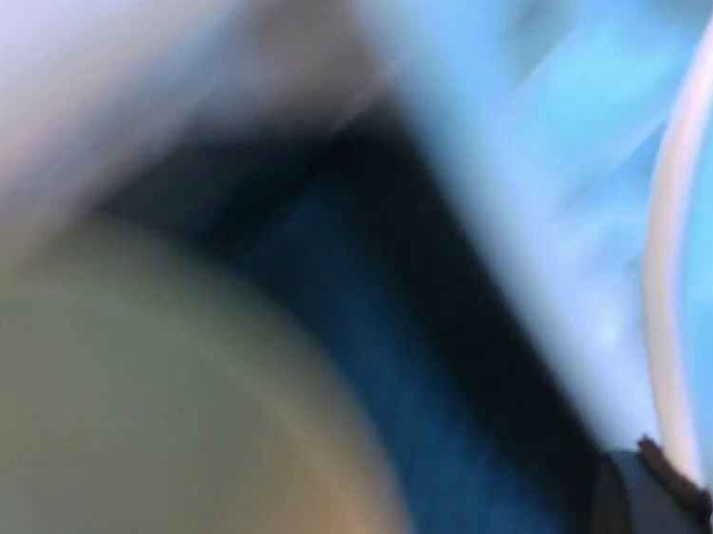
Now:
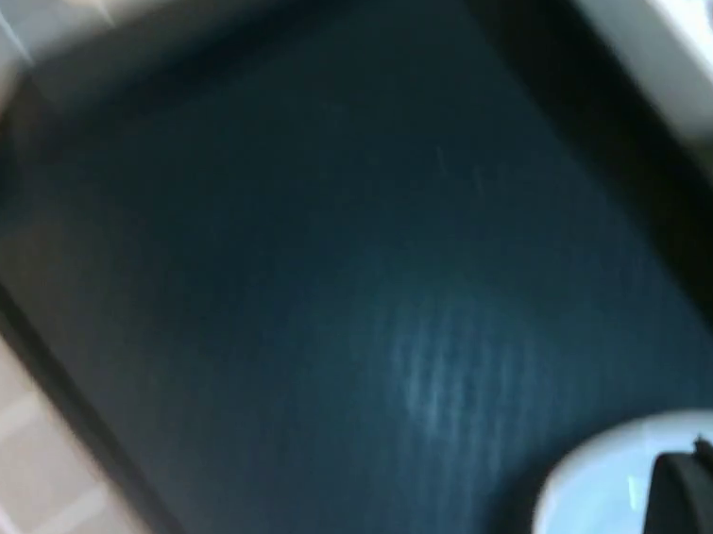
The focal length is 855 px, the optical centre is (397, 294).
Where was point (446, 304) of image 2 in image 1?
out of view
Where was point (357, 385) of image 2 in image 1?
out of view
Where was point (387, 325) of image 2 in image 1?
out of view
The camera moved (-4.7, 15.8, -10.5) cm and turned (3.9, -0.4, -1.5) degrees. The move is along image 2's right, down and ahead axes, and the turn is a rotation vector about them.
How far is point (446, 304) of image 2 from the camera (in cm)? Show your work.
In image 1: out of view, so can't triangulate
Depth ≈ 39.3 cm
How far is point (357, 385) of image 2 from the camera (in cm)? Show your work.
In image 1: out of view, so can't triangulate
Depth ≈ 37.8 cm
